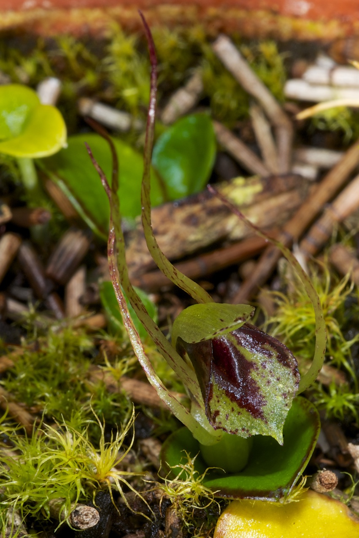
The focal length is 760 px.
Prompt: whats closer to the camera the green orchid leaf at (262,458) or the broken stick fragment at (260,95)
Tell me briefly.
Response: The green orchid leaf is nearer the lens.

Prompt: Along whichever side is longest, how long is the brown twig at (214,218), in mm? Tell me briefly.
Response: It's 31 mm long.

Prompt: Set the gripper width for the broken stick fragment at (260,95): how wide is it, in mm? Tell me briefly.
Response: I'd put it at 3 mm.

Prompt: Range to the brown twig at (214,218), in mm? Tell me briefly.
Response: The brown twig at (214,218) sits about 121 mm away.

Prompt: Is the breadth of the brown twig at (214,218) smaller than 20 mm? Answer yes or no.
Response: Yes

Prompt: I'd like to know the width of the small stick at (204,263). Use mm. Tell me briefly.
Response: Something like 3 mm.

